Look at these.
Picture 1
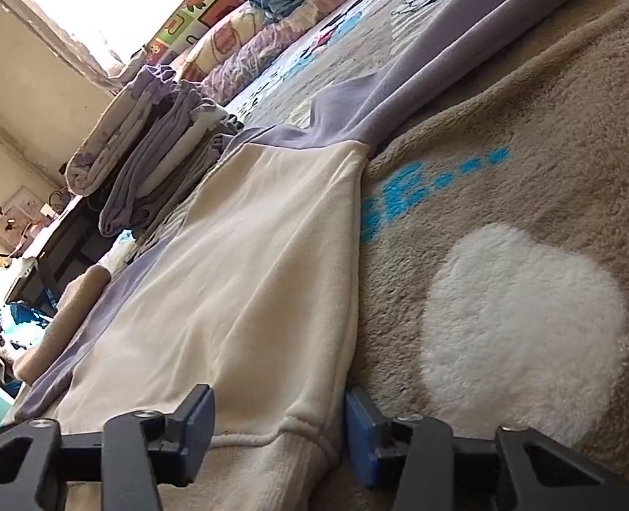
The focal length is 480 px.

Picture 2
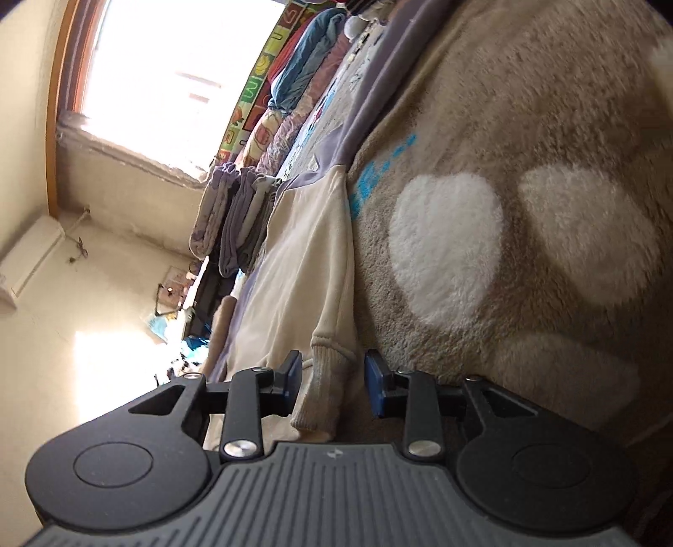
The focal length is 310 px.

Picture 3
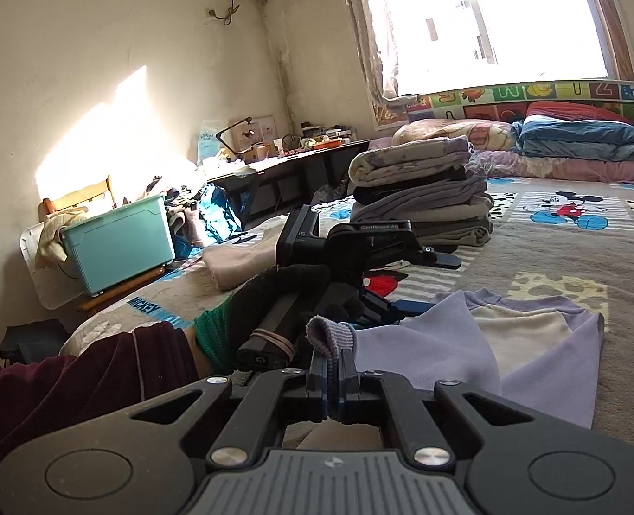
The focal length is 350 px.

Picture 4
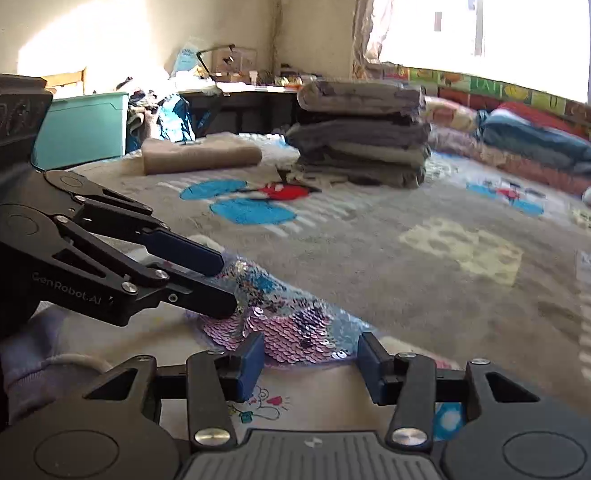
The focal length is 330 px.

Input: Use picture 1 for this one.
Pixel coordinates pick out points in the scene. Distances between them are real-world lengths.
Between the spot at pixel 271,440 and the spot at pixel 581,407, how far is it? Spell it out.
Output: Nine centimetres
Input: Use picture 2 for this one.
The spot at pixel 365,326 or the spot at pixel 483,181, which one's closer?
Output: The spot at pixel 483,181
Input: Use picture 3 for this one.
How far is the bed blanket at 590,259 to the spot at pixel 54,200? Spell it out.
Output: One hundred ninety-eight centimetres
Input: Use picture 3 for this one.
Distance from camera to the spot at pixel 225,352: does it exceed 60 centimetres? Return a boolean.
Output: False
